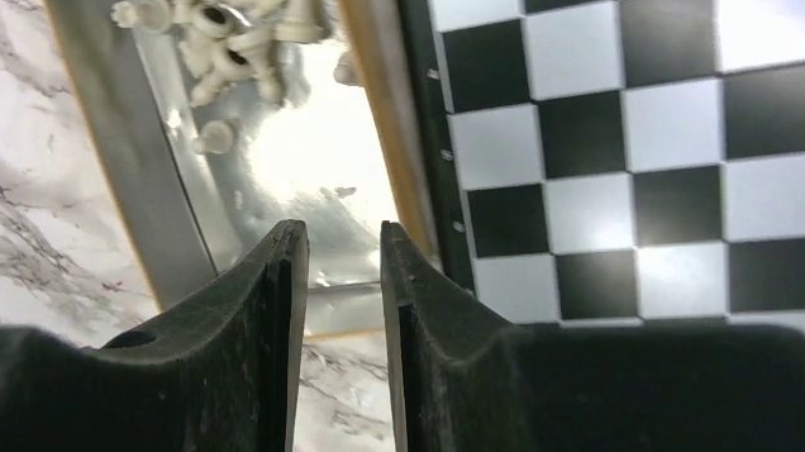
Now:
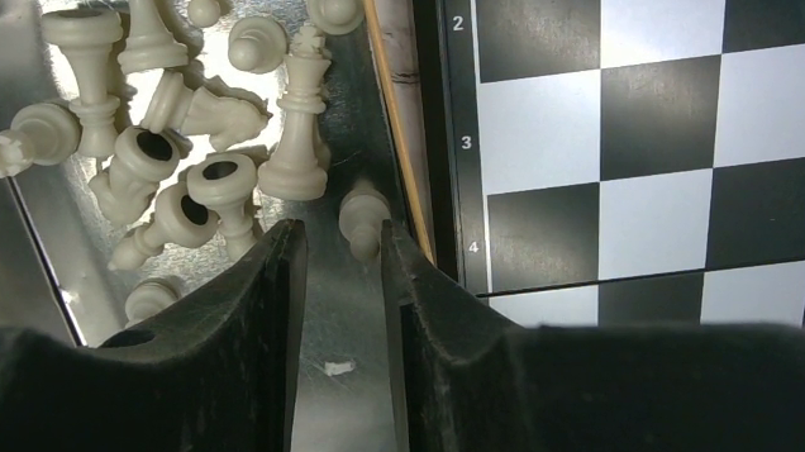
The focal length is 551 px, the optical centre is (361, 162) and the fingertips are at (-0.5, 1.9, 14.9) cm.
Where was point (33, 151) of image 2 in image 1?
[147, 22]
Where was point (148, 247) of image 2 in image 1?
[213, 86]
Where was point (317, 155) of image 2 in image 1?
[315, 15]
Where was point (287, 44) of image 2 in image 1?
out of view
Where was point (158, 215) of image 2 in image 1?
[216, 62]
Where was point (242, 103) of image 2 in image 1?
out of view
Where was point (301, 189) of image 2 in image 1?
[303, 34]
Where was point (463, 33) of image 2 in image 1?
out of view
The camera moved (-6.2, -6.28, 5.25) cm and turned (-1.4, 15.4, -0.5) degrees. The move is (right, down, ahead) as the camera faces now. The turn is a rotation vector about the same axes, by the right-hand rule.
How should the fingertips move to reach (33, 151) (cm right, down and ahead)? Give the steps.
Same point in image 1: (147, 22)
Lens distortion: small
Without the rotation = (147, 22) rotated by (1.4, -15.4, 0.5) degrees = (-49, -19)
Disparity in y = -19 - 151 = -170 px
Pixels from centre = -19 - 162 = -181 px
Depth = (focal length * move down - pixels from centre * move ahead) / disparity = (551 * (-6.28) - (-181) * 5.25) / (-170) = (-3460.28 - (-950.25)) / (-170) = -2510.03 / (-170) = 14.8 cm
Right of the camera = (x - centre x) * depth / focal length = (33 - 361) * 14.8 / 551 = -8.8 cm
Down from the camera = (y - centre y) * depth / focal length = (151 - 162) * 14.8 / 551 = -0.3 cm
From the fingertips = (right, down, depth) - fingertips = (-8.8, -0.3, 14.8) - (-0.5, 1.9, 14.9) = (-8.3, -2.2, -0.1) cm
If I closed now, would that point be between the fingertips? no
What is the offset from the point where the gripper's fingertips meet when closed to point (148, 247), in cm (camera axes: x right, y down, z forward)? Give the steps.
Same point in image 1: (213, 86)
Lens distortion: small
Without the rotation = (213, 86) rotated by (1.4, -15.4, 0.5) degrees = (37, 60)
Disparity in y = 60 - 247 = -187 px
Pixels from centre = 60 - 162 = -102 px
Depth = (focal length * move down - pixels from centre * move ahead) / disparity = (551 * (-6.28) - (-102) * 5.25) / (-187) = (-3460.28 - (-535.5)) / (-187) = -2924.78 / (-187) = 15.6 cm
Right of the camera = (x - centre x) * depth / focal length = (148 - 361) * 15.6 / 551 = -6.0 cm
Down from the camera = (y - centre y) * depth / focal length = (247 - 162) * 15.6 / 551 = 2.4 cm
From the fingertips = (right, down, depth) - fingertips = (-6.0, 2.4, 15.6) - (-0.5, 1.9, 14.9) = (-5.5, 0.5, 0.7) cm
If I closed now, would that point be between the fingertips? no
